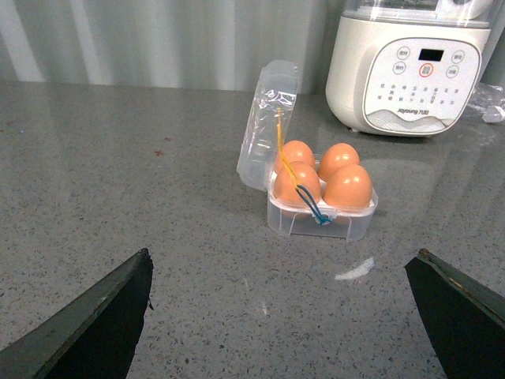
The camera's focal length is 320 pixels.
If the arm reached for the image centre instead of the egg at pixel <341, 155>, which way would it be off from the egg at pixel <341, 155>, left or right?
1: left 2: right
1
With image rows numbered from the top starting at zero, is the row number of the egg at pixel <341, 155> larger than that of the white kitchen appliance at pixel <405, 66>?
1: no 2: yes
2
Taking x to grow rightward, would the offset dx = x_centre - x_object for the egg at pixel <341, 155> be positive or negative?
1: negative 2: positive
1
